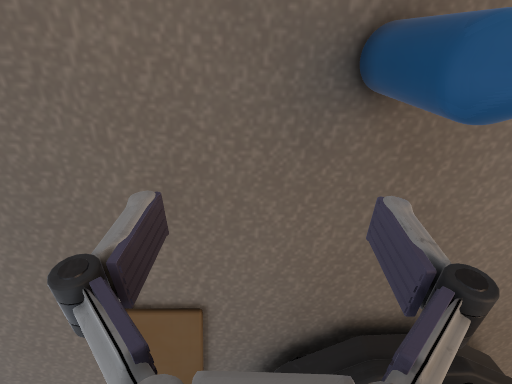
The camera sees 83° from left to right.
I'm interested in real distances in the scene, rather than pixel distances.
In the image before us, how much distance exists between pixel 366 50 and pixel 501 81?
0.517 feet

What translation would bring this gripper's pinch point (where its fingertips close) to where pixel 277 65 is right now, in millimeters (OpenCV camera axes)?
(18, -146, 171)

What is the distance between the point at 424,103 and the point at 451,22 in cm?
5.4

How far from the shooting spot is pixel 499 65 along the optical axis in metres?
0.160

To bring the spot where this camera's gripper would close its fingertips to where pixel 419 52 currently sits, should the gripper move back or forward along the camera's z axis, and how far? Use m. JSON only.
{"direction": "forward", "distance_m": 0.074}

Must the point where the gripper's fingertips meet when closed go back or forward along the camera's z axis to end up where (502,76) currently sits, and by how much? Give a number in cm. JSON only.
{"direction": "forward", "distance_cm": 2.4}

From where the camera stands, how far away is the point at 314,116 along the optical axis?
33.6cm

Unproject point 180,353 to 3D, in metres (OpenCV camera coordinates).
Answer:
(-0.132, 0.282, 0.502)

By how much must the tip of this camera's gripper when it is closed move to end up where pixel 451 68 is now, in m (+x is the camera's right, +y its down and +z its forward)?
(0.117, -0.088, 0.044)

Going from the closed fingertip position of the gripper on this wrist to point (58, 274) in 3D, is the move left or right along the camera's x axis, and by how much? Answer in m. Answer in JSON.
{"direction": "left", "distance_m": 0.065}

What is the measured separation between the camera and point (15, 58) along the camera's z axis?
0.287 m

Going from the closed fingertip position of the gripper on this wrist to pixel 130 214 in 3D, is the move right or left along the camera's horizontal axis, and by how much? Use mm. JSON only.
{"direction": "left", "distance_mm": 55}

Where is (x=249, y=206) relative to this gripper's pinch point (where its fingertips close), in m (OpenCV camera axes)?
(-0.014, 0.009, 0.251)

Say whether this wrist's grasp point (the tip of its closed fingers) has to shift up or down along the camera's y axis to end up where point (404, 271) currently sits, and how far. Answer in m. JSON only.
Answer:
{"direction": "down", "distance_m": 0.018}

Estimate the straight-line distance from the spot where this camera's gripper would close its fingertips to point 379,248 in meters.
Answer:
0.052

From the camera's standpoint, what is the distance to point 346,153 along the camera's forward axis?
1.184 ft

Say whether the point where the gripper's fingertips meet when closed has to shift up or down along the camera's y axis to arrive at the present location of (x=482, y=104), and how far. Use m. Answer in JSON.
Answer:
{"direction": "up", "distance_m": 0.064}

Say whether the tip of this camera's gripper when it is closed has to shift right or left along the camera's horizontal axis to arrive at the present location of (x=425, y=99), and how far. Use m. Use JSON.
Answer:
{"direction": "right", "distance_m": 0.120}

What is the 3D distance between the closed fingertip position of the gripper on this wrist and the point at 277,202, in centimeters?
25.3
